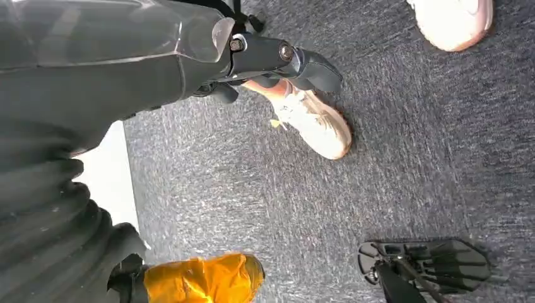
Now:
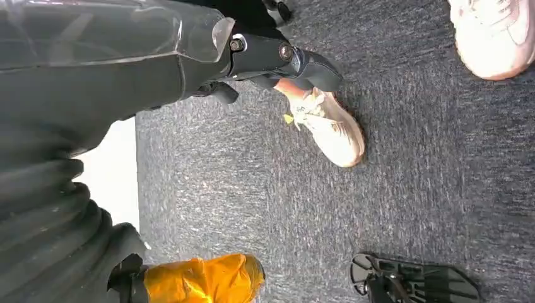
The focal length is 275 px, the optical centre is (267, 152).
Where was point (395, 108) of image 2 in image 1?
[373, 94]
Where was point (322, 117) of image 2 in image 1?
[306, 113]
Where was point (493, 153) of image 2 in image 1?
[472, 119]
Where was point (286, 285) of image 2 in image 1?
[298, 290]
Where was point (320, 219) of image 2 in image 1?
[320, 216]
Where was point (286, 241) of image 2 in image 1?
[290, 245]
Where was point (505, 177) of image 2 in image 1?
[488, 139]
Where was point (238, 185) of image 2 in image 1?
[236, 197]
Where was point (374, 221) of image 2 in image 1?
[373, 208]
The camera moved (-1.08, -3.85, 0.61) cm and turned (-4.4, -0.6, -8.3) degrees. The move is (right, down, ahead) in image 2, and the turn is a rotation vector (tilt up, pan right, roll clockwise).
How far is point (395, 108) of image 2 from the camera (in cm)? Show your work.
Same point in image 1: (373, 94)
Lens distortion: small
With the camera's turn undone = (373, 94) rotated by (4.4, 0.6, 8.3) degrees = (387, 88)
Shift in y = 88 − 108 = -20 px
Pixels from centre = 88 − 152 = -64 px
Depth = (focal length × move down − pixels from centre × move ahead) / shift = (275 × (-3.85) − (-64) × 0.61) / (-20) = (-1058.75 − (-39.04)) / (-20) = -1019.71 / (-20) = 51.0 cm
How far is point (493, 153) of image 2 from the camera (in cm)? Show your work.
Same point in image 1: (472, 119)
Lens distortion: small
With the camera's turn undone = (472, 119) rotated by (4.4, 0.6, 8.3) degrees = (482, 128)
Shift in y = 128 − 153 = -25 px
Pixels from centre = 128 − 152 = -24 px
Depth = (focal length × move down − pixels from centre × move ahead) / shift = (275 × (-3.85) − (-24) × 0.61) / (-25) = (-1058.75 − (-14.64)) / (-25) = -1044.11 / (-25) = 41.8 cm
